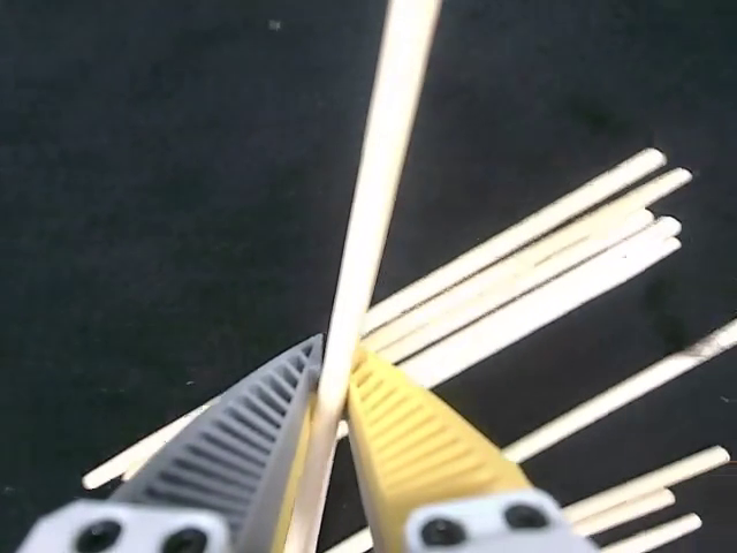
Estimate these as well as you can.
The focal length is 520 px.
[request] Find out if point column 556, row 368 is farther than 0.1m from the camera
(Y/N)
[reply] Y
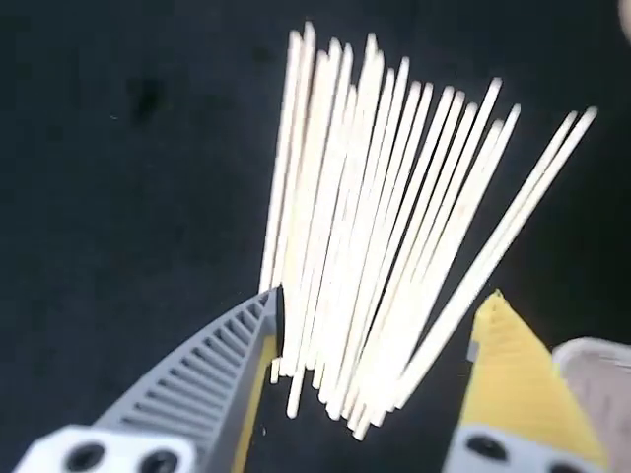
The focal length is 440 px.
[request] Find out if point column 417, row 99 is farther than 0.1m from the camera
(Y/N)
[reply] Y
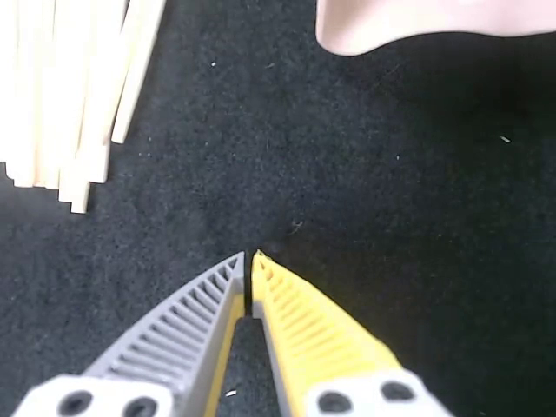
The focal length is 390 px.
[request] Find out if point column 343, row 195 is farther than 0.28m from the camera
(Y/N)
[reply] N
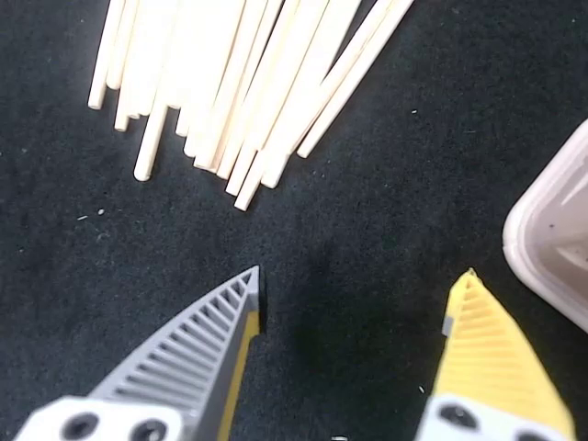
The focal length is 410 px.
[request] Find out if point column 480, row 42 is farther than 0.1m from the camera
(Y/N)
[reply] Y
